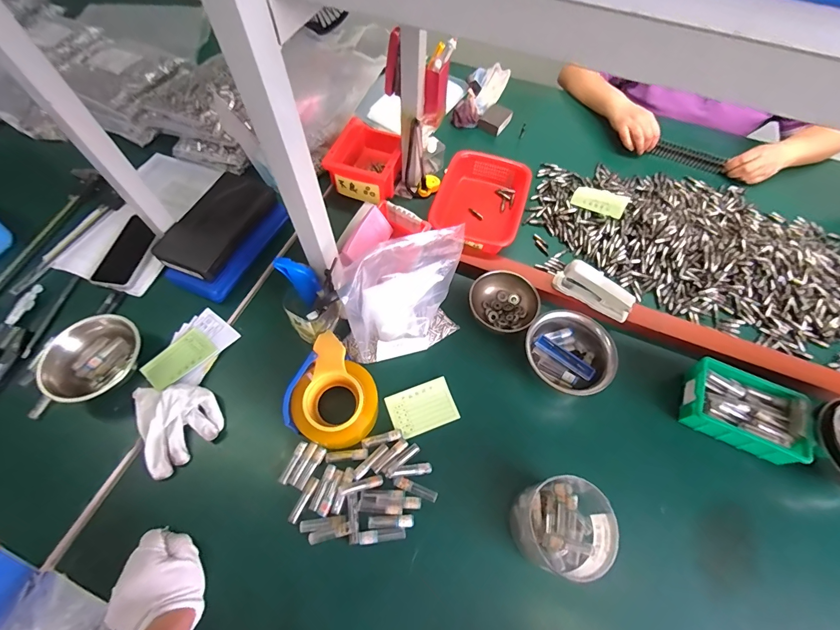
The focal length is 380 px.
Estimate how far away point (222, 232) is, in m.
0.623
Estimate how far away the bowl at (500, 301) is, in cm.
62.1
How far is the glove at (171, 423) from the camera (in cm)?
53.3
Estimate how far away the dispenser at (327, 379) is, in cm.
53.6
